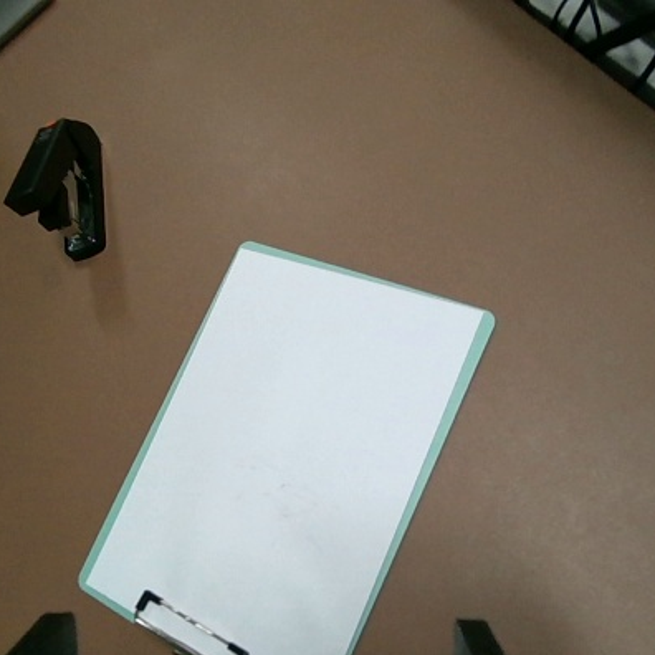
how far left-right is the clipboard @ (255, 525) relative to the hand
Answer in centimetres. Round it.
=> That's 3 centimetres to the left.
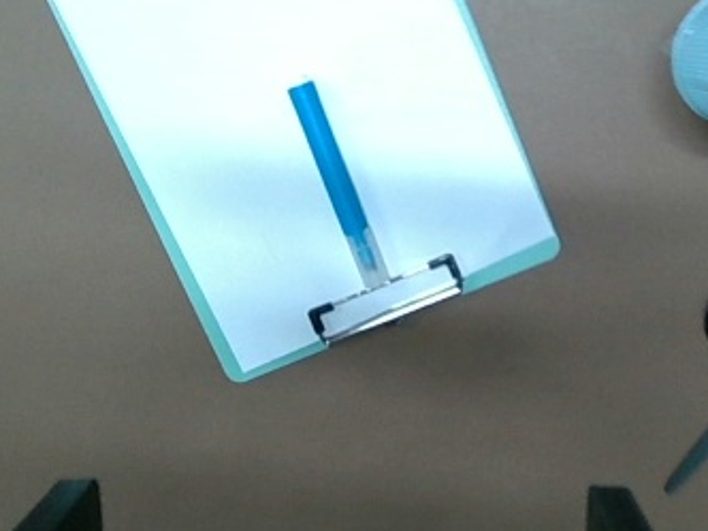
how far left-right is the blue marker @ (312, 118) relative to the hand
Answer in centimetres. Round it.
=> That's 4 centimetres to the left.
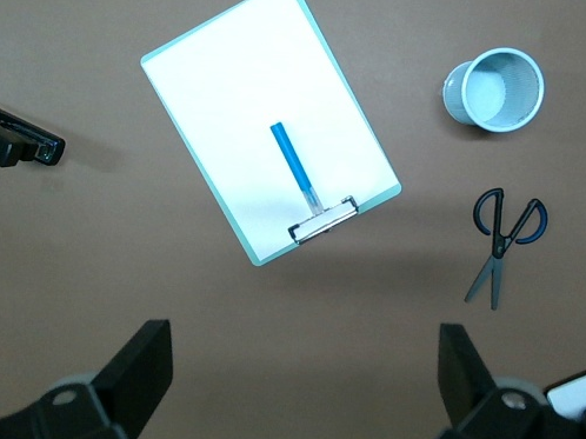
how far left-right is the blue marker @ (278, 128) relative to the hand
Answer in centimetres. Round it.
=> That's 6 centimetres to the left.
